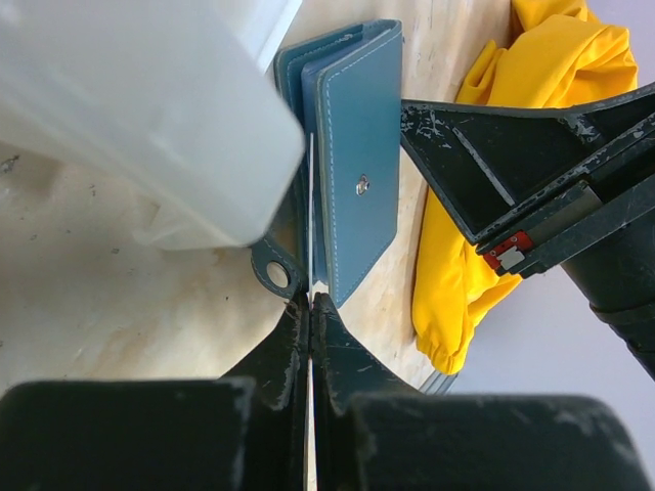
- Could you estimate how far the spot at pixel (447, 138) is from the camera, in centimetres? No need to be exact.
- Maybe 21 centimetres.
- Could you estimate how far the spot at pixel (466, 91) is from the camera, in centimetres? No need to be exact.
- Maybe 33 centimetres.
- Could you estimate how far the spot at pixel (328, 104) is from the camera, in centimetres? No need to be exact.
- Maybe 14 centimetres.
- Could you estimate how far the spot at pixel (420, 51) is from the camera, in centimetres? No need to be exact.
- Maybe 25 centimetres.
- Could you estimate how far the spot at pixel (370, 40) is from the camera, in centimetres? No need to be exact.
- Maybe 16 centimetres.
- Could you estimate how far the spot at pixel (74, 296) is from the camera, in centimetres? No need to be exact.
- Maybe 11 centimetres.
